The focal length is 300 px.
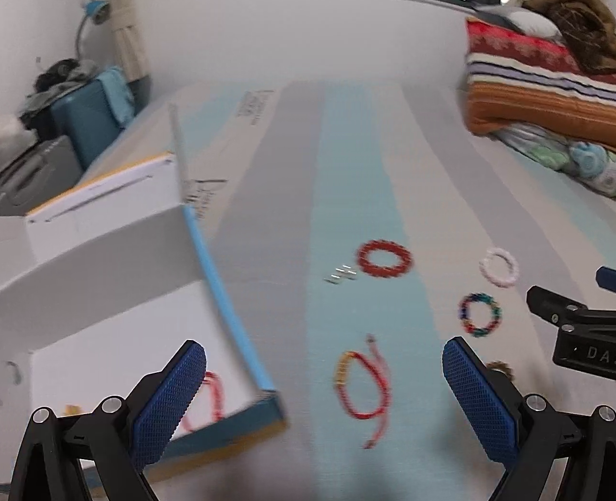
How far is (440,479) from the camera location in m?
0.194

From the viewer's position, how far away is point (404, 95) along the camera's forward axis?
0.939 m

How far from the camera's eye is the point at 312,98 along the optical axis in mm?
920

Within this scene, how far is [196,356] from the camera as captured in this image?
10.2cm

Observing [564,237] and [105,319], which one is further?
[564,237]

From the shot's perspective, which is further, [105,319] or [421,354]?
[105,319]

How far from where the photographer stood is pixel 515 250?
15.85 inches

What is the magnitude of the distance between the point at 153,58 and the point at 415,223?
1.252 metres

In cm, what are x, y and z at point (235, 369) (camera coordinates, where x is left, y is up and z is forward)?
(7.8, -12.4, 28.6)

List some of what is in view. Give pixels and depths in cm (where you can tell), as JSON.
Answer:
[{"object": "red cord", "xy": [363, 382]}, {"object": "box", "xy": [100, 294], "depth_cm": 30.2}]

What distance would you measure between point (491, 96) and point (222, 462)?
39.95 inches

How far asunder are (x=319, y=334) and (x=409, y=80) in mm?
1138

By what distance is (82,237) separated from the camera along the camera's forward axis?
1.416 ft

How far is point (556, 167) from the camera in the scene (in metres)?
0.661

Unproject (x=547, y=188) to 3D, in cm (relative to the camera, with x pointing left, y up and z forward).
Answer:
(-62.1, 17.2, 57.4)

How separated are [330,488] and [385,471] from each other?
52 millimetres

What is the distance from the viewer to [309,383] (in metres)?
0.277
